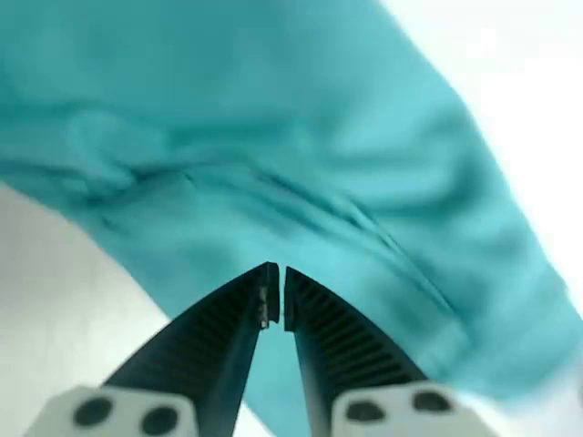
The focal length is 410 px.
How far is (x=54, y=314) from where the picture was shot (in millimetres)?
173

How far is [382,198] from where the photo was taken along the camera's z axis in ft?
0.519

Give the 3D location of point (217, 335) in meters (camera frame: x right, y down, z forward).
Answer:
(-0.016, 0.029, 0.097)

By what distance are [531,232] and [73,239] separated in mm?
180

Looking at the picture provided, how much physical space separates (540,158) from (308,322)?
11.4 cm

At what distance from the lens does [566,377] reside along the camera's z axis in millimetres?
184

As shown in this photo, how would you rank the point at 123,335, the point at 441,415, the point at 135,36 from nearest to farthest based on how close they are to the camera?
the point at 441,415
the point at 135,36
the point at 123,335

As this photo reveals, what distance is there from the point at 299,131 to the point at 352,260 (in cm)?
5.5

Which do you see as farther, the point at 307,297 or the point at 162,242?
the point at 162,242

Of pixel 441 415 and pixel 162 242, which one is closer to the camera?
pixel 441 415

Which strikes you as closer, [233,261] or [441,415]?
[441,415]

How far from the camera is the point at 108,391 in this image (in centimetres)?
7.6

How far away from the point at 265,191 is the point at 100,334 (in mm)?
94

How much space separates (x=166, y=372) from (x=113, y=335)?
0.105m

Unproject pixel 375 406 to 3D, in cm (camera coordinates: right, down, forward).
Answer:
(1.6, 3.5, 7.4)

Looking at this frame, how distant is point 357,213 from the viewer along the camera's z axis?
158 millimetres

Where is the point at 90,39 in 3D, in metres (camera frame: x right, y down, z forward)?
(-0.066, -0.059, 0.141)

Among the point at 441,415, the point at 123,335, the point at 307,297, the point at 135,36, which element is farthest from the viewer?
the point at 123,335

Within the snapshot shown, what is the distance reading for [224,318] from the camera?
0.341 ft

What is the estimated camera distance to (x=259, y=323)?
0.117 m

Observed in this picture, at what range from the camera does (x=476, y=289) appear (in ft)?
0.555

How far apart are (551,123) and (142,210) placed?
15.4cm

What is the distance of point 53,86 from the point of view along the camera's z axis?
0.473 feet
